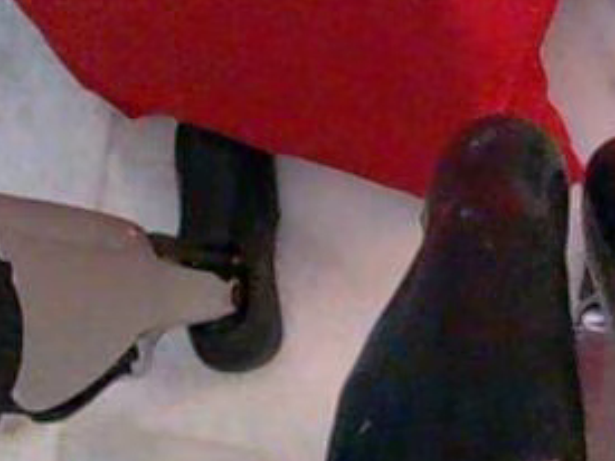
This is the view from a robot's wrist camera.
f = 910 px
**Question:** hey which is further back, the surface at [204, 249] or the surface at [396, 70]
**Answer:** the surface at [204, 249]

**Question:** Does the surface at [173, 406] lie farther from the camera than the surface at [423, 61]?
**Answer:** yes

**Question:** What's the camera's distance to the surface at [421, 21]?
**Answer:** about 15.6 inches

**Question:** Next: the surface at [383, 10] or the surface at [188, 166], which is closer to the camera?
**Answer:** the surface at [383, 10]

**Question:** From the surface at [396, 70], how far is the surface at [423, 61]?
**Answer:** about 0.8 inches

